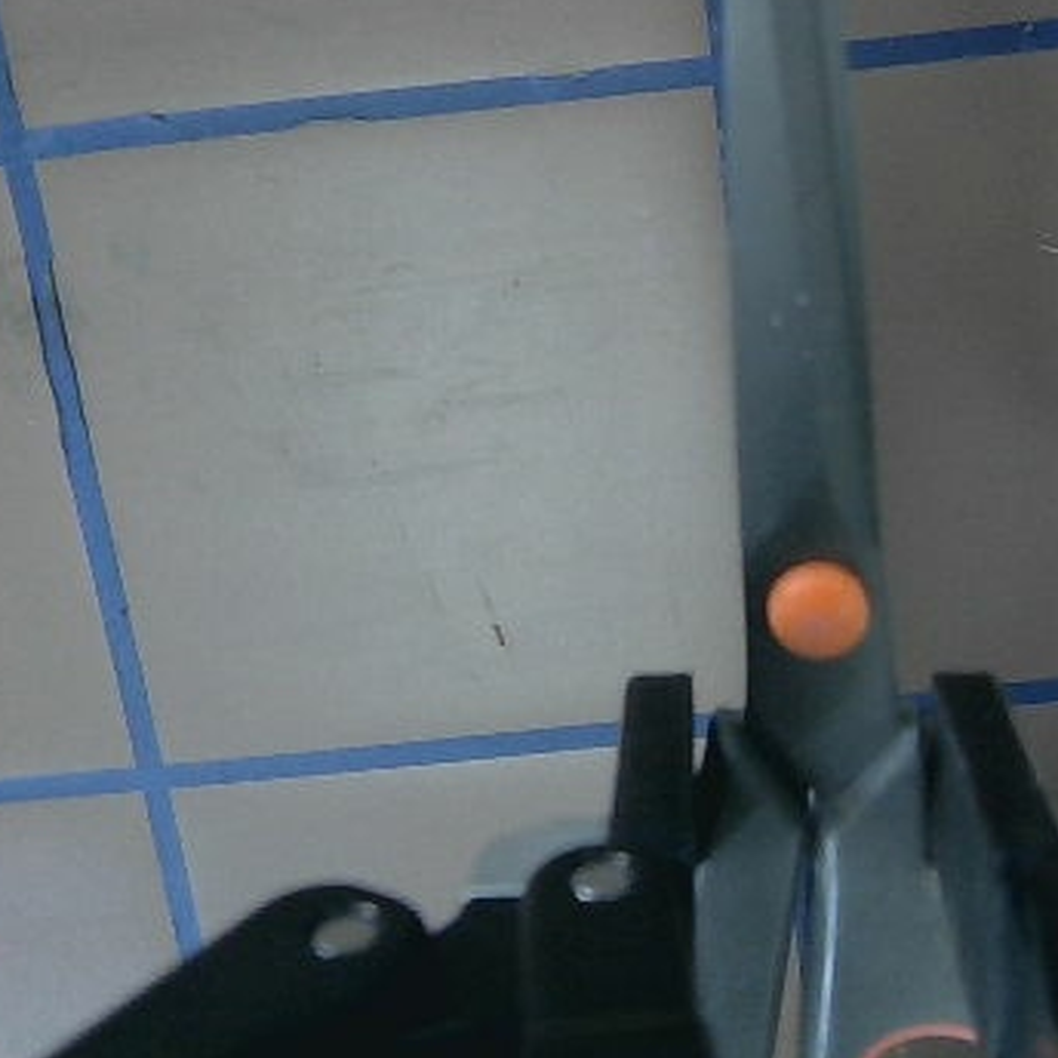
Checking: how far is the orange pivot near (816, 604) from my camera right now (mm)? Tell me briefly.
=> The distance between the lens and the orange pivot near (816, 604) is 141 mm.
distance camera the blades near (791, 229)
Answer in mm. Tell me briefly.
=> From where the picture was taken, the blades near (791, 229) is about 131 mm away.
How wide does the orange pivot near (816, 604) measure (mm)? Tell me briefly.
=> The breadth of the orange pivot near (816, 604) is about 11 mm.
